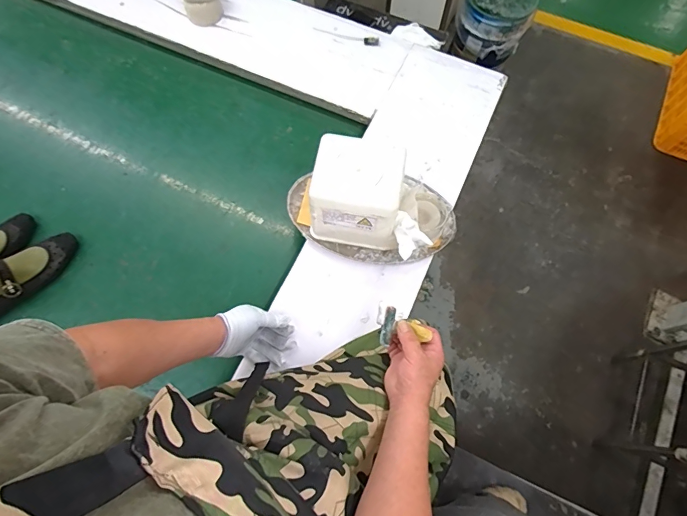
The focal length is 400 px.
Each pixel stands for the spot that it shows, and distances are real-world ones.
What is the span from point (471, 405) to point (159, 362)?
117.5cm

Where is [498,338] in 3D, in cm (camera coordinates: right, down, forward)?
(57.8, 29.8, 150.6)

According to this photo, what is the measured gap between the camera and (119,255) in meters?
0.863

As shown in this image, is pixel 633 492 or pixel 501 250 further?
pixel 501 250

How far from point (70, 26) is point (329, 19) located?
2.404 ft

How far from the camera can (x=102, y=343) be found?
0.459m

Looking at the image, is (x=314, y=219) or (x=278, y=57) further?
(x=278, y=57)

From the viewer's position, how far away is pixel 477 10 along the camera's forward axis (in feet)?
5.509

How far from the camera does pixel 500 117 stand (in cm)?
185.3

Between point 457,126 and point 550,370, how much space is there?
1.014 m

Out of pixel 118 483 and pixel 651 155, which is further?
pixel 651 155

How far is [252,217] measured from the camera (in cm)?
89.2

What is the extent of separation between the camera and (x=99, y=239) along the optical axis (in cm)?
88.8

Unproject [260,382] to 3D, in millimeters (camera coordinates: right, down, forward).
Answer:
(-124, 187, 604)

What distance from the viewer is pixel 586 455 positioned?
1.346 meters

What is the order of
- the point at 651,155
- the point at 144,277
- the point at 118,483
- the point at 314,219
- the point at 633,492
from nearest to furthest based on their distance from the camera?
1. the point at 118,483
2. the point at 314,219
3. the point at 144,277
4. the point at 633,492
5. the point at 651,155

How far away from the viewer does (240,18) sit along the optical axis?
1.033 m

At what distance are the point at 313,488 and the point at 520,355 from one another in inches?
48.07

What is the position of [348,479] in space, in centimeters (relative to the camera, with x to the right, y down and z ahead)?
(0.6, 27.3, 49.8)

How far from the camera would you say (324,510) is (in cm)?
46.7

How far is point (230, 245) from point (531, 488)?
971 millimetres

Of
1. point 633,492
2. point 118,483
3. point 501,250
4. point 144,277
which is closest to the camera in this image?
point 118,483

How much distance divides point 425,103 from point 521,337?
988mm
